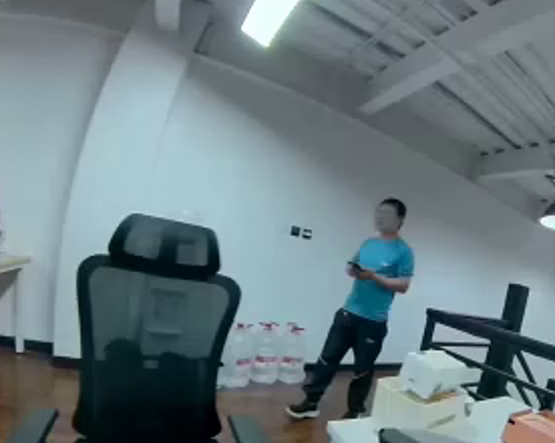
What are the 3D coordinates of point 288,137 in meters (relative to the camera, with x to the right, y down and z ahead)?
(0.082, -0.740, 2.768)

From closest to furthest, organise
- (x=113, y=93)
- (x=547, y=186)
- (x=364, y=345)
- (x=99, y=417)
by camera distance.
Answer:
(x=99, y=417), (x=364, y=345), (x=113, y=93), (x=547, y=186)

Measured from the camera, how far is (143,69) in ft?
7.760

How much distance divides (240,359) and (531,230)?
401.6 cm

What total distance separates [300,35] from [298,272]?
6.790 ft

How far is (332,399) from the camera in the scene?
82.90 inches

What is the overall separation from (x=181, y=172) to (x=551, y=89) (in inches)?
120.75

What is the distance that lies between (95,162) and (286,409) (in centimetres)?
225.4

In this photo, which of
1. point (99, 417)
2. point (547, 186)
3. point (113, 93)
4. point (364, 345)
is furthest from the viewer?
point (547, 186)

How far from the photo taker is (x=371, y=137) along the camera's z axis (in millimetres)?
2934

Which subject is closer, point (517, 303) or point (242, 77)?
point (517, 303)

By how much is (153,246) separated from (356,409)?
5.691ft

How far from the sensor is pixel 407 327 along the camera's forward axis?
278.6cm

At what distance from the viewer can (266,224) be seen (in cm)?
266.1

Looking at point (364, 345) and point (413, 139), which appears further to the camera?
point (413, 139)

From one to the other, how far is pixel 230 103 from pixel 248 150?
430 mm

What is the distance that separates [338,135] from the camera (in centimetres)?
287.3

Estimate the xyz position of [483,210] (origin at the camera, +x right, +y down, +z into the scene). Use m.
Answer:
(2.413, -0.234, 3.121)

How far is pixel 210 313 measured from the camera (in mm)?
1025

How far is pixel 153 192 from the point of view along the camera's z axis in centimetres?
247.0

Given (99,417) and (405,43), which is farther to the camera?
(405,43)

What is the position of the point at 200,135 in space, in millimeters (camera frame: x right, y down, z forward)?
(-638, -699, 2597)

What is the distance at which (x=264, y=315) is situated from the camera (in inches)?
100.99
